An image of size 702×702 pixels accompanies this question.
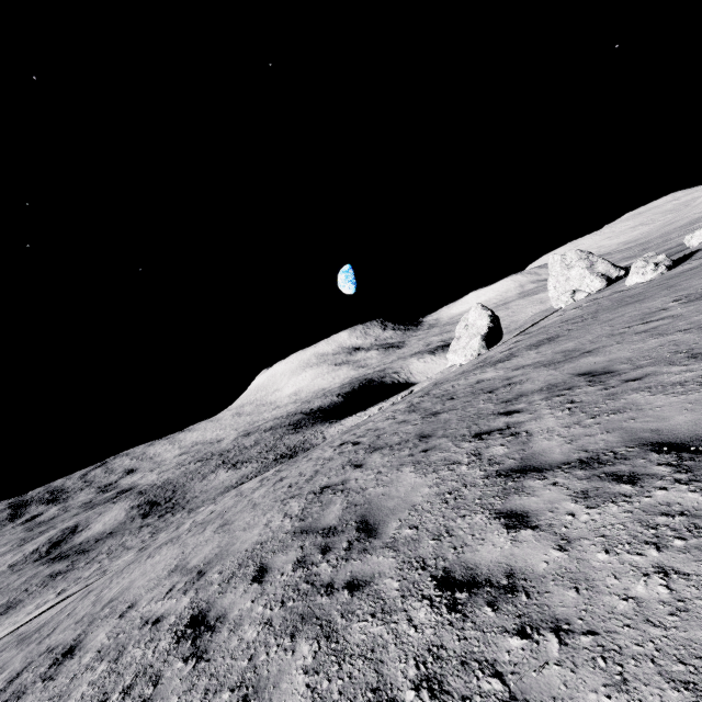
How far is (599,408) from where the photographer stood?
225 inches

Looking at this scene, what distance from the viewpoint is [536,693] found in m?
2.21

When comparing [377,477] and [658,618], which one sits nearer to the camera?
[658,618]

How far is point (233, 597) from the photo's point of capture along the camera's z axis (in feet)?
17.6

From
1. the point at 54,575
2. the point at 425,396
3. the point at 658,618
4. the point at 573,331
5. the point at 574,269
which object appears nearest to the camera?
the point at 658,618

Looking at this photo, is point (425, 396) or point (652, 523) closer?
point (652, 523)

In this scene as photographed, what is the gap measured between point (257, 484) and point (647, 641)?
1848 centimetres

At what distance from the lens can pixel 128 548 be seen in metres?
44.4

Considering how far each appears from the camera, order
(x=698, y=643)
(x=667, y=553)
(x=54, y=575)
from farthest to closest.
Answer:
(x=54, y=575) → (x=667, y=553) → (x=698, y=643)

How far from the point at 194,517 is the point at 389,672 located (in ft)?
88.3

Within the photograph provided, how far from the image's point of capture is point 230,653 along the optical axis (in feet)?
13.4

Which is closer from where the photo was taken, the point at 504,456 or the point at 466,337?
the point at 504,456

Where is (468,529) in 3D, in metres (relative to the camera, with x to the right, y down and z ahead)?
(1.42, 2.15, 4.24)

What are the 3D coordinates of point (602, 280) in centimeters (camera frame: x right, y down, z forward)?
(2481, -697, 3459)

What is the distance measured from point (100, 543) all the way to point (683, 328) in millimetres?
78572

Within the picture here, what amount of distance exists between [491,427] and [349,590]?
452 cm

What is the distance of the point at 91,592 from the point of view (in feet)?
39.0

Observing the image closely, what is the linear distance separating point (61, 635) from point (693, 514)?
12.4m

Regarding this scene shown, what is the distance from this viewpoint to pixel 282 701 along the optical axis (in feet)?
10.1

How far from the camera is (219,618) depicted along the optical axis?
4953 millimetres

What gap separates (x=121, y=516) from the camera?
76.2 m

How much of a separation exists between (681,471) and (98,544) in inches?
3084

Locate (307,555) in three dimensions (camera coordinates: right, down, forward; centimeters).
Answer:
(-69, 326, 559)
